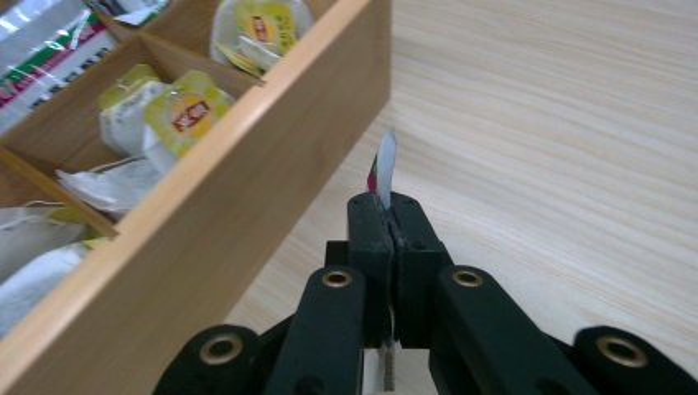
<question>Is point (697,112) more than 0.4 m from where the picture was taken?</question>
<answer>No.</answer>
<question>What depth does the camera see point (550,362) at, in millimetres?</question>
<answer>50</answer>
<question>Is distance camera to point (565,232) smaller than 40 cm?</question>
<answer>Yes.</answer>
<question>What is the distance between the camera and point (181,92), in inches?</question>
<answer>5.1</answer>
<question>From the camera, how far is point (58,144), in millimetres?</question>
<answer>143</answer>
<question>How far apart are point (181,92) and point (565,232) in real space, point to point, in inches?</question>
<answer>6.9</answer>
